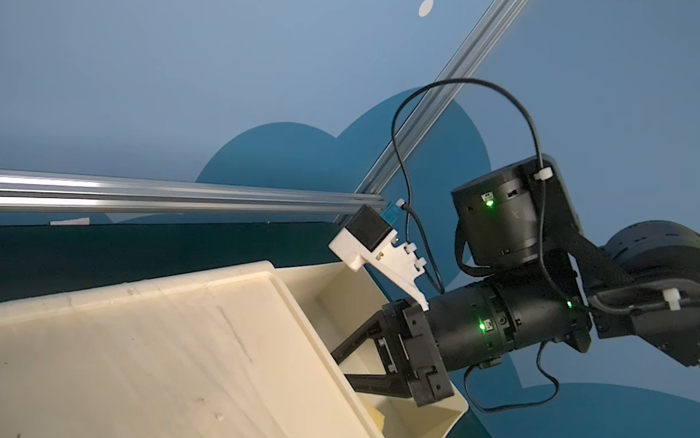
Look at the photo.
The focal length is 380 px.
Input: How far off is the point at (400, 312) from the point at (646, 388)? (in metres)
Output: About 0.518 m, straight-line.
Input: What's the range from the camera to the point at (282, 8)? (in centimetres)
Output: Approximately 47.4 cm.
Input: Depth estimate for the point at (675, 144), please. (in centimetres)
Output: I'd estimate 60.7 cm.
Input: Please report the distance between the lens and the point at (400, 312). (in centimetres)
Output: Looks like 30.2 cm.
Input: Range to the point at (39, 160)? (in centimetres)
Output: That's 39.5 cm.
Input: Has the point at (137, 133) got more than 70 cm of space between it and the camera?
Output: Nope.
